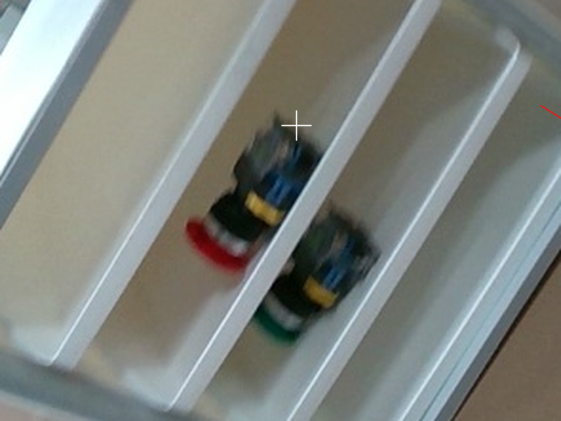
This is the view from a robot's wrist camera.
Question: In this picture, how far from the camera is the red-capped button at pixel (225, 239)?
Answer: The z-distance from the camera to the red-capped button at pixel (225, 239) is 366 mm.

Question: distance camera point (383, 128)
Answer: Point (383, 128) lies at roughly 394 mm from the camera.

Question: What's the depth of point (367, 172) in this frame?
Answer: The camera's distance to point (367, 172) comes out to 405 mm.

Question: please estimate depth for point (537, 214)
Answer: Point (537, 214) sits 418 mm from the camera.

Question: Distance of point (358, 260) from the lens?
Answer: In this image, the depth of point (358, 260) is roughly 406 mm.

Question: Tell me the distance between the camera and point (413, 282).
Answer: From the viewpoint of this photo, point (413, 282) is 434 mm away.

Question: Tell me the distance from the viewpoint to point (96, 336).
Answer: The estimated depth of point (96, 336) from the camera is 365 mm.

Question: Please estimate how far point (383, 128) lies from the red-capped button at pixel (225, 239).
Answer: Straight-line distance, point (383, 128) to the red-capped button at pixel (225, 239): 104 mm.

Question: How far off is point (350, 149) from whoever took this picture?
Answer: Point (350, 149) sits 360 mm from the camera.

